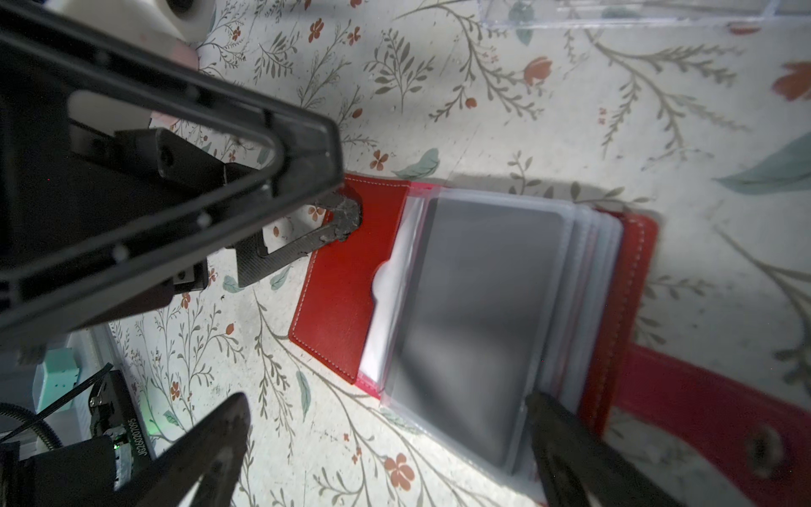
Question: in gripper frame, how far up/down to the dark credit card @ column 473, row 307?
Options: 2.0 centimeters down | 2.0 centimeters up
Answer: 2.0 centimeters up

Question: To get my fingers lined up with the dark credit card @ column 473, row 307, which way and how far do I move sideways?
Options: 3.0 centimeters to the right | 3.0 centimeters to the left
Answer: 3.0 centimeters to the right

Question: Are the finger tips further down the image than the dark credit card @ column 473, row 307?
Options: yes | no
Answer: yes

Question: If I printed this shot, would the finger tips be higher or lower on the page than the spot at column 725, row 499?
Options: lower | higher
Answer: higher

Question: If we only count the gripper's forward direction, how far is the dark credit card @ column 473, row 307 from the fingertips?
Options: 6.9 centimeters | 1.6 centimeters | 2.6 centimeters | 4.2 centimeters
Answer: 2.6 centimeters

